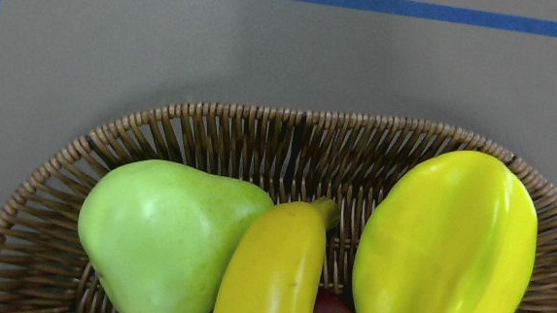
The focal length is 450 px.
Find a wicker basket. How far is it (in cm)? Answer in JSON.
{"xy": [30, 288], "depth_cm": 21.1}
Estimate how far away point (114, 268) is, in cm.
17.6
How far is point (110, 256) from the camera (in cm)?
17.6
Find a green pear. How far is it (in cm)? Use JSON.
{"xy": [162, 225], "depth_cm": 17.5}
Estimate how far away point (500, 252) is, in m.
0.159
